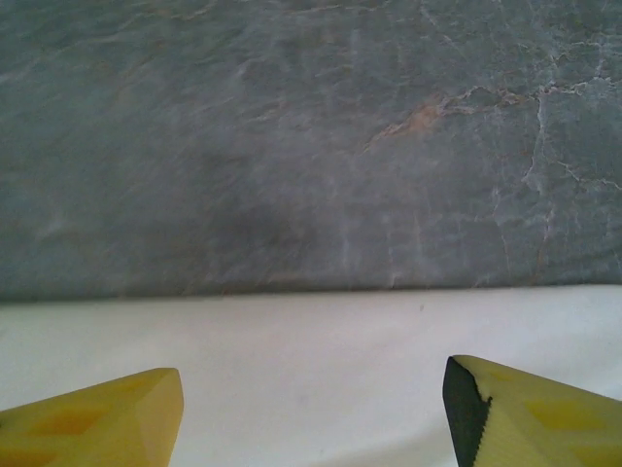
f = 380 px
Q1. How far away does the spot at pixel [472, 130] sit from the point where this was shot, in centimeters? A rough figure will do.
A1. The camera is 17 cm from the spot at pixel [472, 130].

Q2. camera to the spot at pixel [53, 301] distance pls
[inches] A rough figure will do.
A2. It's about 6 in away.

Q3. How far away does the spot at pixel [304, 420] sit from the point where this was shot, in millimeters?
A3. 174 mm or so.

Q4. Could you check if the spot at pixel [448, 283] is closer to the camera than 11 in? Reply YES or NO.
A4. YES.

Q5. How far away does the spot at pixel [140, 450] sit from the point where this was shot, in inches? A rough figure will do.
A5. The camera is 3 in from the spot at pixel [140, 450].

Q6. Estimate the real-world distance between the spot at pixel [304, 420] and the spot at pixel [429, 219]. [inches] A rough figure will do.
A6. It comes to 4 in.

